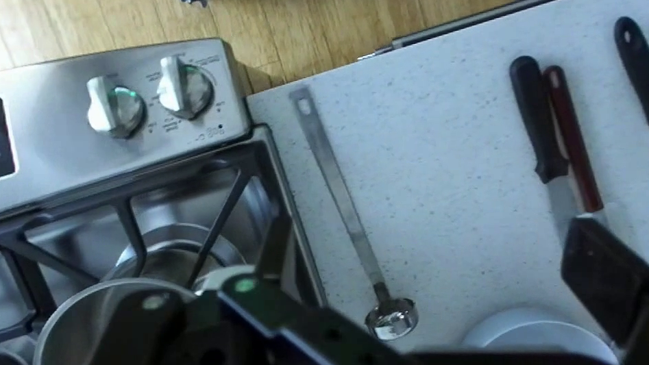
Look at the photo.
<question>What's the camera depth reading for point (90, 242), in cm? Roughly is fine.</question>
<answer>52 centimetres</answer>
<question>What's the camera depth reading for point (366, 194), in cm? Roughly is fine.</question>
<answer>54 centimetres</answer>
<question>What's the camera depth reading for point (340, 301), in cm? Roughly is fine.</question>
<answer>56 centimetres</answer>
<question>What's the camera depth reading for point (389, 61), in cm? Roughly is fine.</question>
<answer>51 centimetres</answer>
